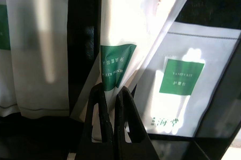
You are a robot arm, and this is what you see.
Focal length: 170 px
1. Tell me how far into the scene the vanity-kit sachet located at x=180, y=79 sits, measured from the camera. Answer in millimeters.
137 millimeters
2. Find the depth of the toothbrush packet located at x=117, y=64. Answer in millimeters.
119 millimeters
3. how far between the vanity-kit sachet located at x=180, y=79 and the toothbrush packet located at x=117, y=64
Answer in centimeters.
5.6 centimeters
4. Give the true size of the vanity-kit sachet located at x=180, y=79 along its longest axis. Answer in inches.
3.7 inches
